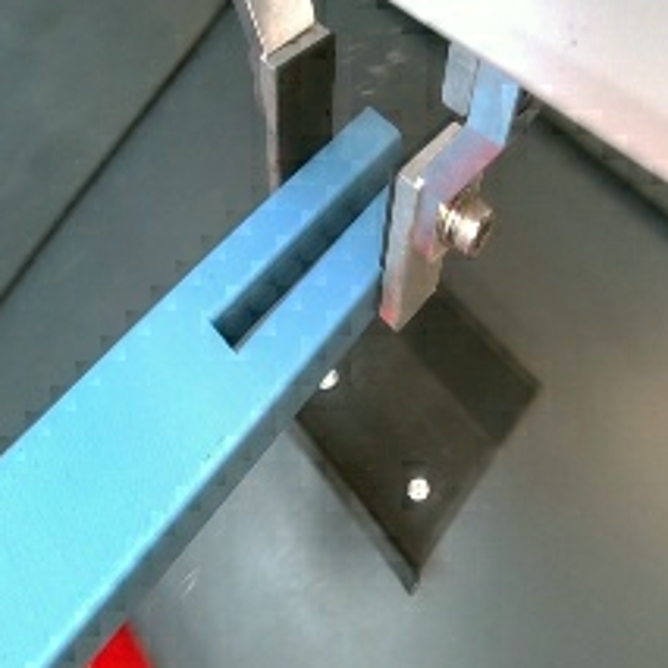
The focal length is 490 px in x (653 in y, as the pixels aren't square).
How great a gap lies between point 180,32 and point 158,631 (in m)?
0.332

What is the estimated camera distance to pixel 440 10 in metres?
0.076

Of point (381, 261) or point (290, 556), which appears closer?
point (381, 261)

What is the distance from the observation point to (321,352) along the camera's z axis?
13.4 centimetres

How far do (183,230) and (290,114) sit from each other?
0.241m

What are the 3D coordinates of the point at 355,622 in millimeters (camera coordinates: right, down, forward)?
(13, 129, 291)

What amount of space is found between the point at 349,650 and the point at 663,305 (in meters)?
0.243

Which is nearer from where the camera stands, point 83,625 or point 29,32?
point 83,625

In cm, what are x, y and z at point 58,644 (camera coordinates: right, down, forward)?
(-5.5, 4.6, 9.4)

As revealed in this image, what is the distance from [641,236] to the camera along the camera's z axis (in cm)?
31.0

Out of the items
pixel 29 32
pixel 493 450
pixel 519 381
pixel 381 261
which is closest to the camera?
pixel 381 261

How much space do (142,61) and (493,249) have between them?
286 millimetres

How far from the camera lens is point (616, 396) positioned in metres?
0.293

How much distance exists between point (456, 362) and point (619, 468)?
0.337 ft

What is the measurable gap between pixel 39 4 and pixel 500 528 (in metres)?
0.407

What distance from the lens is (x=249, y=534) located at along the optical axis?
31.2cm

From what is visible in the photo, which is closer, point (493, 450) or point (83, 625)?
point (83, 625)

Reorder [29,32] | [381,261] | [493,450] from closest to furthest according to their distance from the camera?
[381,261]
[493,450]
[29,32]

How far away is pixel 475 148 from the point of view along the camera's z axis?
0.117 m

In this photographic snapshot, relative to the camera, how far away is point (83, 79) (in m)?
0.364

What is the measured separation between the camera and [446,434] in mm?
298

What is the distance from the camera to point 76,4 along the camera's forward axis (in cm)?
35.1

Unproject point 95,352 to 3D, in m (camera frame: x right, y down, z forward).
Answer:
(-0.177, 0.011, 0.357)
